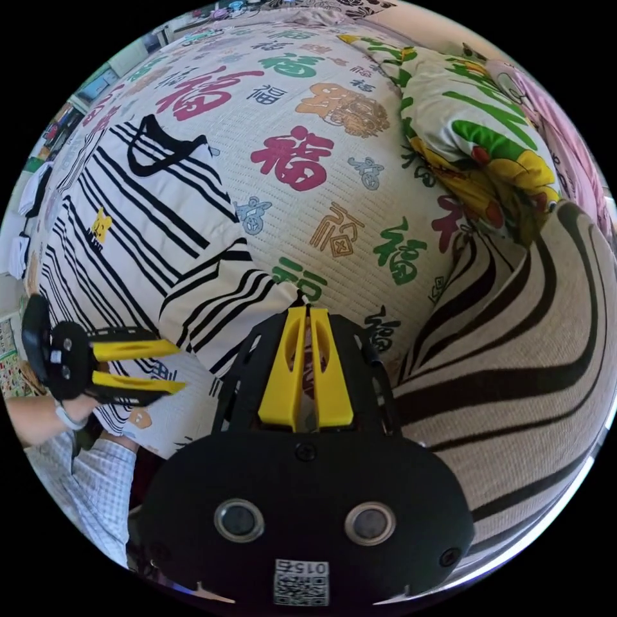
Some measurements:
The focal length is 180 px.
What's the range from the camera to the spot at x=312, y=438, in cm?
4.8 cm
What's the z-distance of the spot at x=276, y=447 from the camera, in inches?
1.8 in
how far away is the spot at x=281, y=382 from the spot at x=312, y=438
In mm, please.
29 mm
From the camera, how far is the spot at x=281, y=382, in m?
0.072 m
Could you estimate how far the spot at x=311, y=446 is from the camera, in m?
0.046 m
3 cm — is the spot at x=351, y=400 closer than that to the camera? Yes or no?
no
